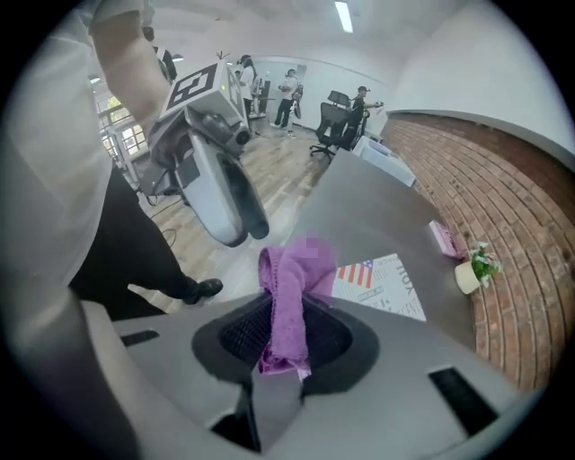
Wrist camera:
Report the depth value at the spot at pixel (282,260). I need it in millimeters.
112 mm

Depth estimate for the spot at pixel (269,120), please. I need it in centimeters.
341.6 cm

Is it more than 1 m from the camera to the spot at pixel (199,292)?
no

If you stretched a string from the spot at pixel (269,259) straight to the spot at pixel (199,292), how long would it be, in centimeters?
84.2 cm

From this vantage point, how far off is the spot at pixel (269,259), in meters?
0.121 m

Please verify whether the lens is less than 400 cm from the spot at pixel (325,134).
yes

